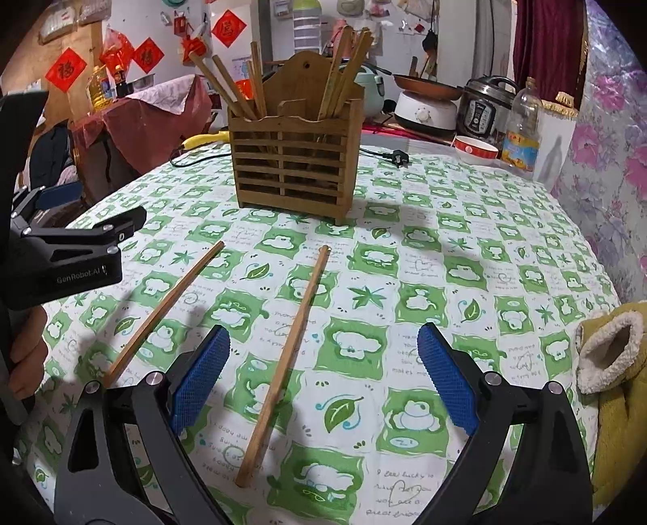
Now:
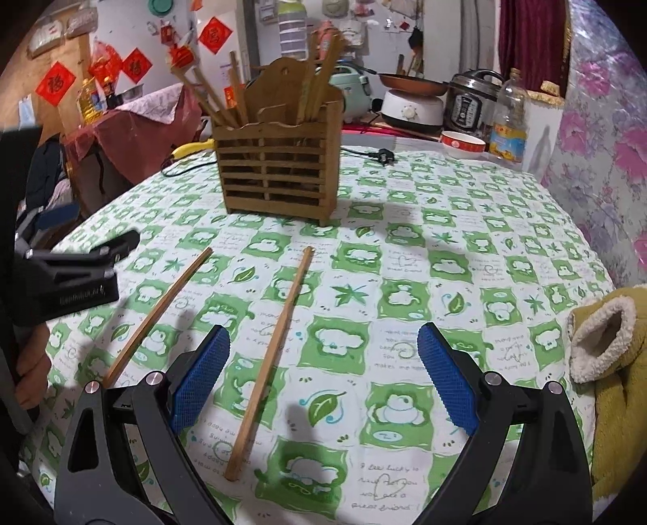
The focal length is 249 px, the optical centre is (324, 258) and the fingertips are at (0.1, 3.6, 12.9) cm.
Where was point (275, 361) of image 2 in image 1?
[291, 363]
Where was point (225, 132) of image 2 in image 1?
[242, 124]
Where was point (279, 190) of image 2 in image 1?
[295, 186]
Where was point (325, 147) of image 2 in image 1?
[346, 145]
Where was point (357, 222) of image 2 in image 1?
[373, 223]
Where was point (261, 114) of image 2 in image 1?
[281, 107]
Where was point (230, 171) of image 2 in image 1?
[245, 163]
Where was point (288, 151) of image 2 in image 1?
[307, 147]
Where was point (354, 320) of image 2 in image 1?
[372, 324]
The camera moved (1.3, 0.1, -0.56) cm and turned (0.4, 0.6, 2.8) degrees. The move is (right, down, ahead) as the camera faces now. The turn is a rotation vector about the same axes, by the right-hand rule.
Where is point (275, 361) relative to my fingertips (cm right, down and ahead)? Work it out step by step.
Same point in image 1: (291, 363)
Lens distortion: too large to triangulate
Depth ≈ 15.7 cm
Right of the camera ≈ -3.3 cm
Down from the camera ≈ 7.0 cm
From the fingertips = (right, down, depth) - fingertips = (-3.3, 7.0, 15.7) - (0.1, 3.6, 12.9) = (-3.4, 3.4, 2.8) cm
If I closed now, would that point be between the fingertips? no
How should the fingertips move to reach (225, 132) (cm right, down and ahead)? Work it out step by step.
Same point in image 1: (242, 124)
Lens distortion: too large to triangulate
Depth ≈ 24.7 cm
Right of the camera ≈ -11.5 cm
Down from the camera ≈ -14.7 cm
From the fingertips = (right, down, depth) - fingertips = (-11.5, -14.7, 24.7) - (0.1, 3.6, 12.9) = (-11.6, -18.3, 11.8) cm
If I closed now, would that point be between the fingertips? no
